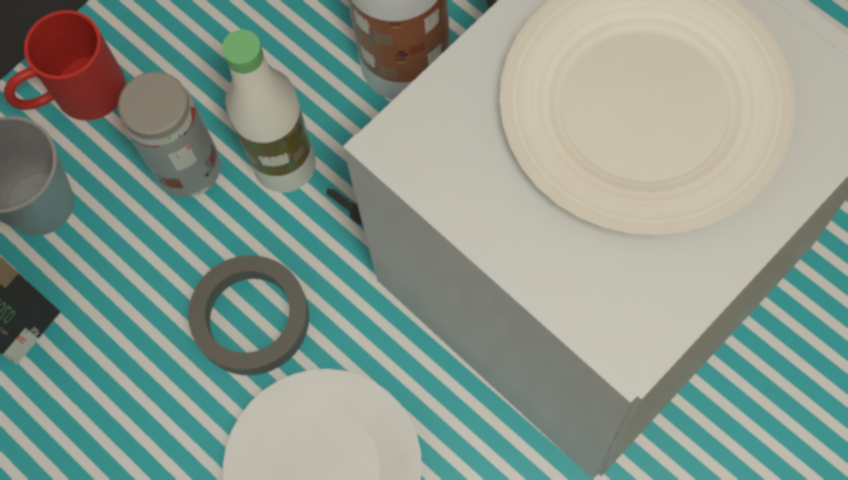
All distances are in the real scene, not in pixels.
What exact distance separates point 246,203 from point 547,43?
1.354ft

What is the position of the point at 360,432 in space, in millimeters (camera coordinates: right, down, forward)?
(-56, 169, 1125)

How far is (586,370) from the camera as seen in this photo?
0.845 m

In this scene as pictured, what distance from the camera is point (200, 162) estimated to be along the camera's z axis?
1.157 metres

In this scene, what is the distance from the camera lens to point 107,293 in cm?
118.3

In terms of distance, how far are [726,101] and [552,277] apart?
176 mm

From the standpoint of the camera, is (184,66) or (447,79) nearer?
(447,79)

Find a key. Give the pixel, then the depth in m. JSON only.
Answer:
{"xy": [346, 205], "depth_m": 1.199}

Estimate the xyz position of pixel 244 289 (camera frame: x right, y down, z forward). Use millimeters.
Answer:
(-165, 45, 1178)

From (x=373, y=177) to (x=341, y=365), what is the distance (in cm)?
30.5

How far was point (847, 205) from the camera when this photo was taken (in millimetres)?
1180

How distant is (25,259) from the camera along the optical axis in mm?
1198

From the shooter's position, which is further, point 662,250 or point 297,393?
point 297,393

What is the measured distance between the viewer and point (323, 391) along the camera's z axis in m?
1.129

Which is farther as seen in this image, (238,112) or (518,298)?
(238,112)

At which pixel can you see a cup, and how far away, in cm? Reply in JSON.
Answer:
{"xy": [29, 176], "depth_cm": 122.1}

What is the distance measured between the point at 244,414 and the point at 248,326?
0.288 ft

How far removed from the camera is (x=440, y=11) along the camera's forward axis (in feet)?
3.668

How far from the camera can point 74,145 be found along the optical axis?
4.053 ft
